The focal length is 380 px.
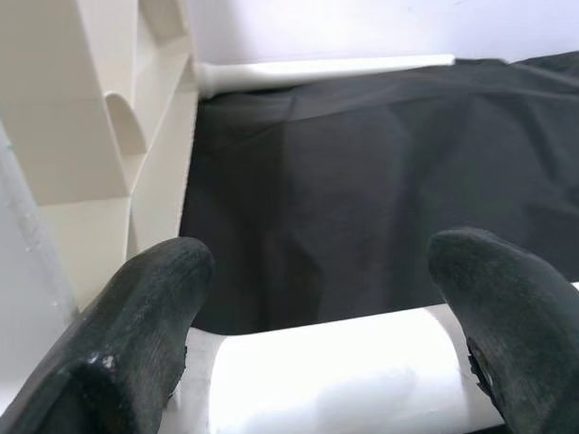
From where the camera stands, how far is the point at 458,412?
3.63 inches

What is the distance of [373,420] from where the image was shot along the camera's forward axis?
0.091 metres

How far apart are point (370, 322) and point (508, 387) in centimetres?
4.1

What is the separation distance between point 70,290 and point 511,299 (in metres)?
0.085

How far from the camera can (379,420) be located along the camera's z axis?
9.2cm

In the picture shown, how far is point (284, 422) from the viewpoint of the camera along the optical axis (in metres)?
0.087

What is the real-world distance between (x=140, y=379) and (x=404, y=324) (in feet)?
0.236

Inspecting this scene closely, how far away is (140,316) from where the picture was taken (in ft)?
0.206

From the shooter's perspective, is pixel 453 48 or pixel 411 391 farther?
pixel 453 48

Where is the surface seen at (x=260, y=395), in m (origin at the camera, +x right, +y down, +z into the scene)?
(-0.007, 0.041, 0.089)

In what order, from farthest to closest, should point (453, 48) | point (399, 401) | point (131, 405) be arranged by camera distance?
point (453, 48), point (399, 401), point (131, 405)

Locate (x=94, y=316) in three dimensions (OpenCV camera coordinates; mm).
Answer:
(-31, 16, 61)

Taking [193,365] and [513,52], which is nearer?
[193,365]

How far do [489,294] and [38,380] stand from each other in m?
0.080

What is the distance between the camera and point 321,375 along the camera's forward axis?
0.308ft

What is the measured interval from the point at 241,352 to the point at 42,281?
0.155ft

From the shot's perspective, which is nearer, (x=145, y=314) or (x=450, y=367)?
(x=145, y=314)

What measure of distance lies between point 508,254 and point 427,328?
3.7 centimetres

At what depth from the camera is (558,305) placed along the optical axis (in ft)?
0.207

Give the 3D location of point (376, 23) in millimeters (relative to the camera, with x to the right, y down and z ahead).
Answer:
(115, -257, 498)

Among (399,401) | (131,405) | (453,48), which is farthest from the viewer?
(453,48)

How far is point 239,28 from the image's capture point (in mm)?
498

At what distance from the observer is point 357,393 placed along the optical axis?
9.2 cm
